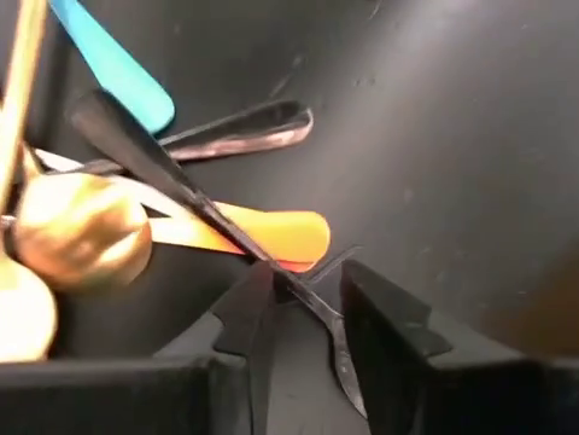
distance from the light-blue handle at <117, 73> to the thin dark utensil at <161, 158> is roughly 0.037 m
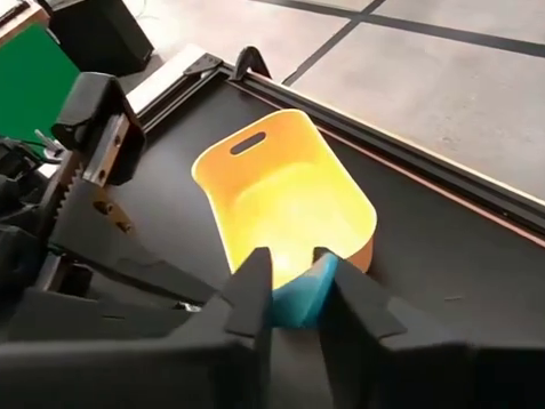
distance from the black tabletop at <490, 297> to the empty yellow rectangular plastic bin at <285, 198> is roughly 0.244 m
